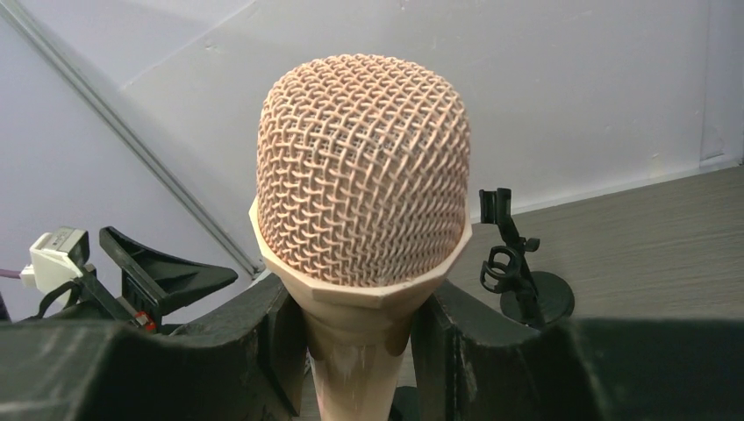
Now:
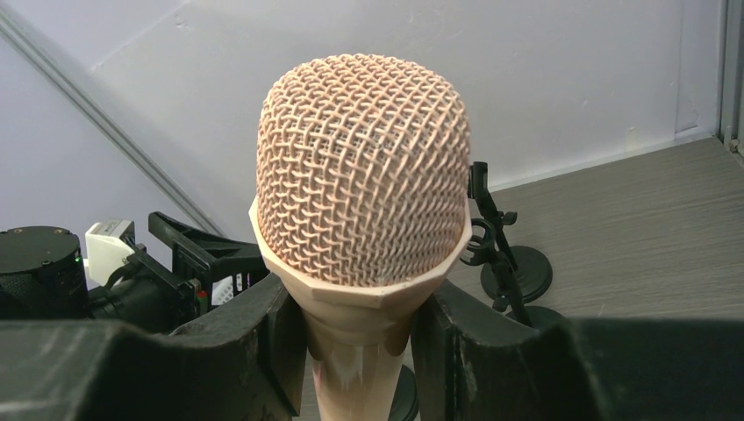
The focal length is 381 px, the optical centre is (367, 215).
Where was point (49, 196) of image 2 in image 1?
[76, 209]
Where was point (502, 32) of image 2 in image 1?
[525, 60]
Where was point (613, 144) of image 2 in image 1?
[636, 170]
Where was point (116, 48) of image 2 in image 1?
[147, 69]
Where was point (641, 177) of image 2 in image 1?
[666, 205]
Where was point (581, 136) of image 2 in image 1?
[603, 162]
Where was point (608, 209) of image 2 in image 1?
[632, 236]
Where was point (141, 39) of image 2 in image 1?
[171, 60]
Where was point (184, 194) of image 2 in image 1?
[204, 209]
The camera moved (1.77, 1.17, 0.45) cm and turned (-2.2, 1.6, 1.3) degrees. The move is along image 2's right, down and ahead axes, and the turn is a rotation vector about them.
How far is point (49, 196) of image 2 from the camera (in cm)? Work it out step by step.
Same point in image 1: (76, 209)
Lens distortion: small
Without the rotation = (76, 209) rotated by (2.2, -1.6, -1.3) degrees = (58, 201)
Shift in x = 58 - 49 = 9 px, too small to triangulate
Estimated depth ≈ 78.6 cm
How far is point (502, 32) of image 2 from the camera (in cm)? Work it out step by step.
Same point in image 1: (525, 60)
Lens distortion: small
Without the rotation = (525, 60) rotated by (2.2, -1.6, -1.3) degrees = (511, 41)
Shift in x = 511 - 502 = 9 px, too small to triangulate
Estimated depth ≈ 62.3 cm
